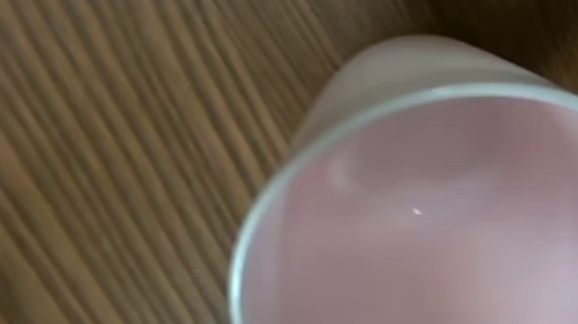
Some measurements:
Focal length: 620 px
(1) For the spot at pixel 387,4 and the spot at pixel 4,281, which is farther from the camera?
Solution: The spot at pixel 4,281.
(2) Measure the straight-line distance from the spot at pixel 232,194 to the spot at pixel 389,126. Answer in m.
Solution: 0.052 meters.
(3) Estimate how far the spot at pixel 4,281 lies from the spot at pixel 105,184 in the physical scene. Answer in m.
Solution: 0.055 meters.
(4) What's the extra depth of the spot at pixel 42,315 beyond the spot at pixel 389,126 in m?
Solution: 0.040 meters.
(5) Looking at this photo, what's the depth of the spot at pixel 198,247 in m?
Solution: 0.198 meters.
